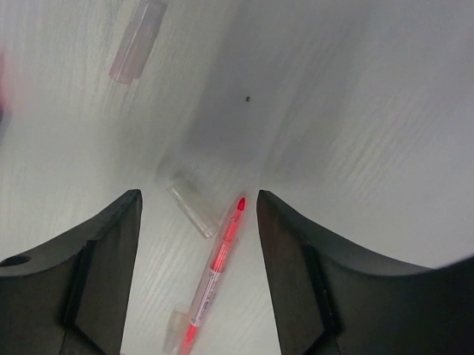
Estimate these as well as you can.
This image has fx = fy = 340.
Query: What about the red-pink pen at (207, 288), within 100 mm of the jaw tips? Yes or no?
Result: Yes.
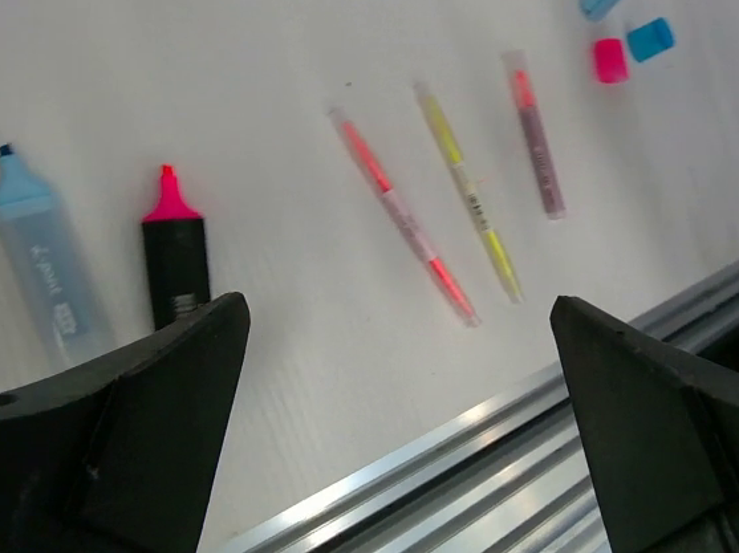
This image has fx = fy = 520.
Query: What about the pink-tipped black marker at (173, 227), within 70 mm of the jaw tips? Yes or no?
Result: No.
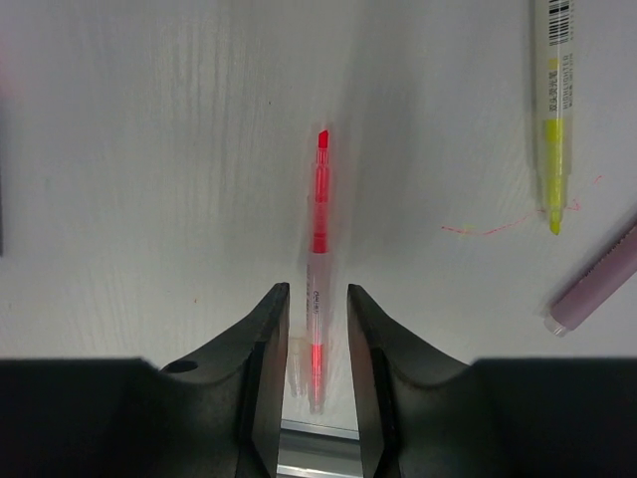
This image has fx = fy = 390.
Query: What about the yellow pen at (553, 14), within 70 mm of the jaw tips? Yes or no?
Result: No.
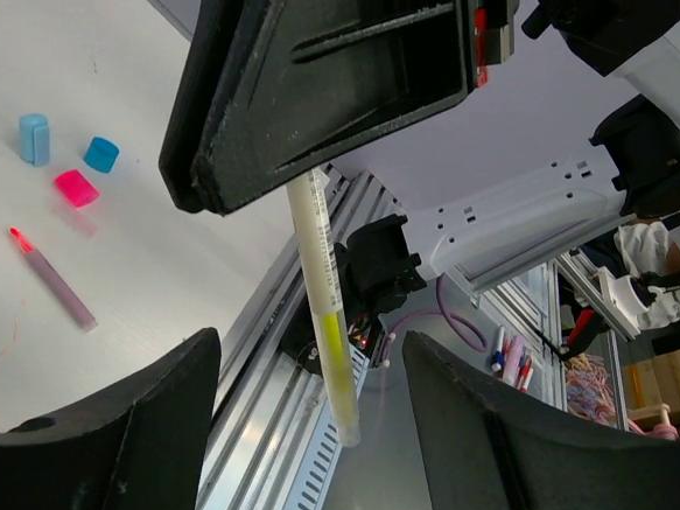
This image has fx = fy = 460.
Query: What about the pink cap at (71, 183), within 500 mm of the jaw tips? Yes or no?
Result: Yes.
